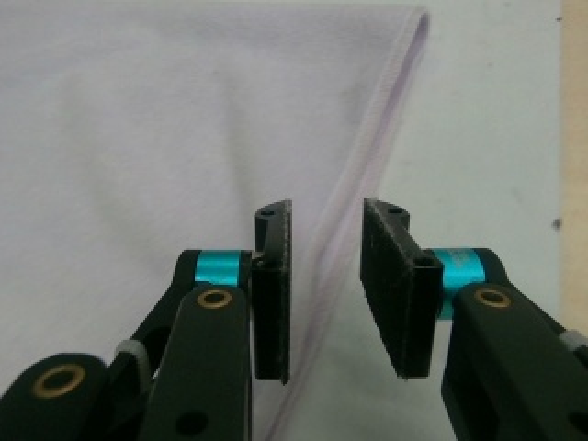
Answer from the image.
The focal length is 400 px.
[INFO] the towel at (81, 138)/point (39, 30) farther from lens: point (39, 30)
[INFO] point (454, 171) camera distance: 15 centimetres
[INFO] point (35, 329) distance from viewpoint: 14 centimetres
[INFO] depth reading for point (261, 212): 10 centimetres
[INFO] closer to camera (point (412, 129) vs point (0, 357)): point (0, 357)
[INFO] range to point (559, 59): 18 centimetres
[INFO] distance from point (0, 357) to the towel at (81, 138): 11 centimetres
